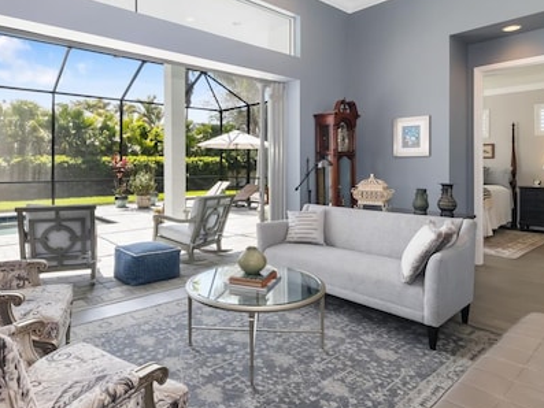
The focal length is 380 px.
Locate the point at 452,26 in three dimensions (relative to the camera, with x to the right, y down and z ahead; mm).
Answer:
(2139, -2134, 4654)

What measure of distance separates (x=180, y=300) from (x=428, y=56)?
13.6 ft

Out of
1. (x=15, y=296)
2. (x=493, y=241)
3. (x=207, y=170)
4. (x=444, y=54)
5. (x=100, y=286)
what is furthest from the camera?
(x=207, y=170)

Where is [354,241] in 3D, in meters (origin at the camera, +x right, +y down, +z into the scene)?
(0.76, 0.34, 3.78)

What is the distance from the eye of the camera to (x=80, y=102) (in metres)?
8.41

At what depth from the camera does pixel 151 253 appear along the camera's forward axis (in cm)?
403

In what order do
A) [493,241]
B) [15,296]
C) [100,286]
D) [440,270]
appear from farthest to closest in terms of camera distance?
[493,241] → [100,286] → [440,270] → [15,296]

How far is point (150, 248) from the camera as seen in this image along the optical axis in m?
4.15

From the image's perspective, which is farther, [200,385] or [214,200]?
[214,200]

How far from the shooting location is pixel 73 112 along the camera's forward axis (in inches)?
329

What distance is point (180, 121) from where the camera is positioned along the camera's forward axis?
22.4 ft

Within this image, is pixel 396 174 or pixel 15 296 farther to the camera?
pixel 396 174

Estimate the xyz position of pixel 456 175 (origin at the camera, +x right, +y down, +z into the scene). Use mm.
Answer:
(2267, -374, 5015)

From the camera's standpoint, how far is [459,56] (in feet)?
16.3

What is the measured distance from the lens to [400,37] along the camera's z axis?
5.08m

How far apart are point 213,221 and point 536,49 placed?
14.3ft

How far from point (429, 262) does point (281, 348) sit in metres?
1.16

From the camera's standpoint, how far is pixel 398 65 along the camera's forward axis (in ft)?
16.9

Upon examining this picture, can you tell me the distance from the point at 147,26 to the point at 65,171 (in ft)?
20.3

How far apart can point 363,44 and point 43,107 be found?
673 cm

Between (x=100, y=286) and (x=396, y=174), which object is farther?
(x=396, y=174)

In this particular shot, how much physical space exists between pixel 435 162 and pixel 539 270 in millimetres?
1683

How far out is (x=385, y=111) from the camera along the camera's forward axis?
5.33 meters
